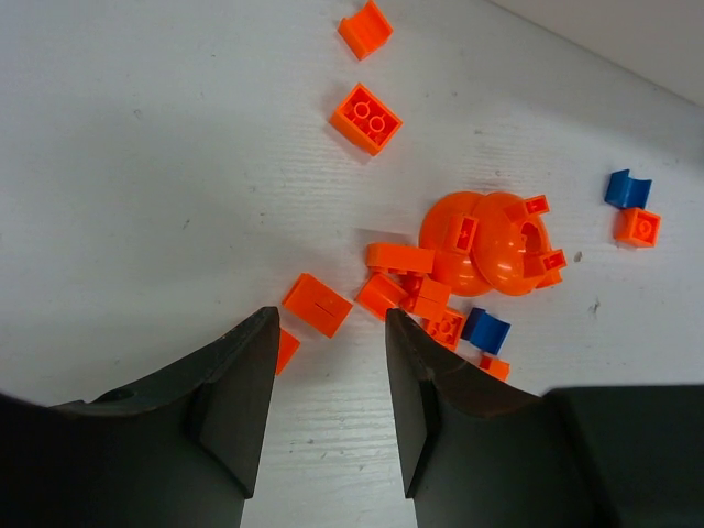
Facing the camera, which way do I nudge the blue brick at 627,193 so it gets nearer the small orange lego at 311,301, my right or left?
right

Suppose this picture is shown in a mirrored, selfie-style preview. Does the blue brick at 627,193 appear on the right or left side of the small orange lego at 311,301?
left

